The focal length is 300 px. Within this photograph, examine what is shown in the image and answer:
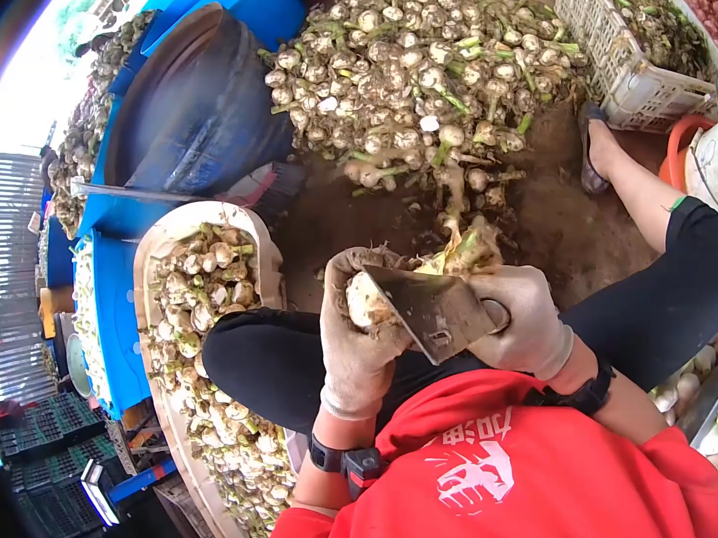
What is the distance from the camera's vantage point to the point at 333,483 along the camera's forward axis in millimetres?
263

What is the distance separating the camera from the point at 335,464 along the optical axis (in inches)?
10.31

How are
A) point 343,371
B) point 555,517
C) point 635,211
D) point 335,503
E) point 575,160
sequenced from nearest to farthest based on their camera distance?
point 555,517 < point 343,371 < point 335,503 < point 635,211 < point 575,160

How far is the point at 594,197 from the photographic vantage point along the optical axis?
1.730ft

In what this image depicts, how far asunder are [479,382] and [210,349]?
0.384 meters

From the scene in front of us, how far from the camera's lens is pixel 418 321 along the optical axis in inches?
4.67

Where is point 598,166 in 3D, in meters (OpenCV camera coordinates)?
(0.502, -0.235, 0.460)

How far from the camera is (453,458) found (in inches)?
8.04

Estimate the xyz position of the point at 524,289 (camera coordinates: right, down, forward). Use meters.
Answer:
(0.119, 0.015, 0.192)

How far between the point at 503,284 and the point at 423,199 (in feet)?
1.708

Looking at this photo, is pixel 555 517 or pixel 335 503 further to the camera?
pixel 335 503

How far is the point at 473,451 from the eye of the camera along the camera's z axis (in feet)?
0.673

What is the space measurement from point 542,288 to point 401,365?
0.262 metres

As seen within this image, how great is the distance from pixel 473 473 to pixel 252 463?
65.8 centimetres

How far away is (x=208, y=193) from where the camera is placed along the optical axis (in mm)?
702

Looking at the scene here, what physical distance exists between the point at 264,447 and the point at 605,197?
0.987 meters

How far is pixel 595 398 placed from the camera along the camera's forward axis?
0.615 ft

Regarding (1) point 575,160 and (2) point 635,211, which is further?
(1) point 575,160

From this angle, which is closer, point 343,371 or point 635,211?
point 343,371

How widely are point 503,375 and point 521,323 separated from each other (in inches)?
6.15

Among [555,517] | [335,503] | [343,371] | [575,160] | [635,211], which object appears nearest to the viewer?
[555,517]

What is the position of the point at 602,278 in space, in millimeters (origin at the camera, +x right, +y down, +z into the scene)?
(557, 18, 519)

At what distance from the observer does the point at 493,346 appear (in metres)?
0.205
